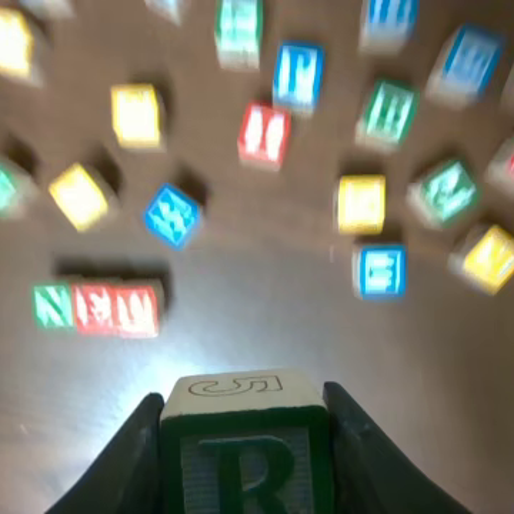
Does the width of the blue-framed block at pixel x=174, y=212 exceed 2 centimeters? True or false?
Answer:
True.
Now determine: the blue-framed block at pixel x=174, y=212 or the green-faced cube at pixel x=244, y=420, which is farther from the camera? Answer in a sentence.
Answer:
Between the blue-framed block at pixel x=174, y=212 and the green-faced cube at pixel x=244, y=420, the object deeper in the scene is the blue-framed block.
